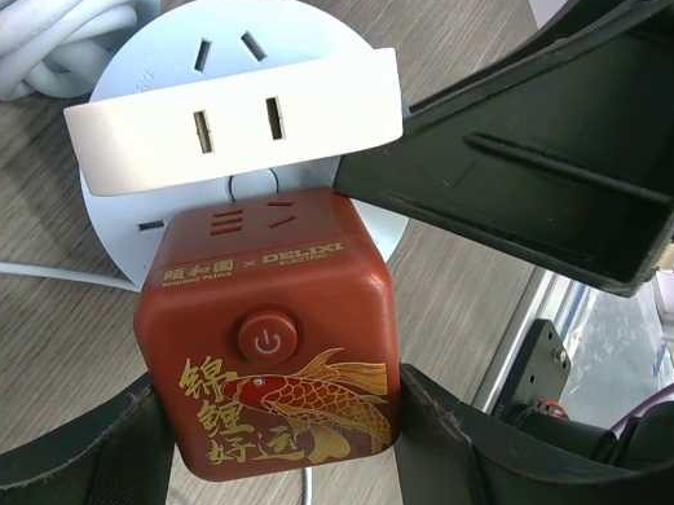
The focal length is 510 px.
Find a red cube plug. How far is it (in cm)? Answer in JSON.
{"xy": [267, 341], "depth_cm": 10.6}
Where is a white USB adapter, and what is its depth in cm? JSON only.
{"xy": [228, 127], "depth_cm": 10.8}
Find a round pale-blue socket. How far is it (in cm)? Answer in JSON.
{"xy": [183, 56], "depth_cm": 13.3}
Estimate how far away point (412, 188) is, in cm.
13.8
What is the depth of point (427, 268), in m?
0.297
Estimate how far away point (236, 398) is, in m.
0.113
